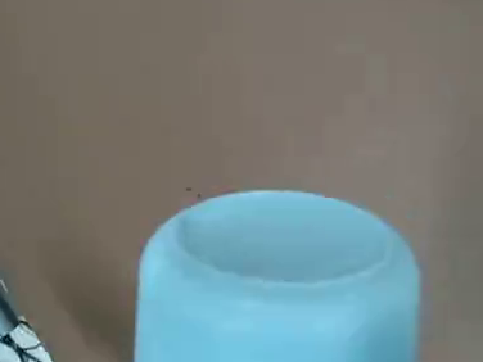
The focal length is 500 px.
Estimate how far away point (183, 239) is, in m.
0.103
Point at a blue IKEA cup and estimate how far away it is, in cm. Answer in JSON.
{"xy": [276, 325], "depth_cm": 8.9}
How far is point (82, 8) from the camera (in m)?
0.383
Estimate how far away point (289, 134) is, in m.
0.401
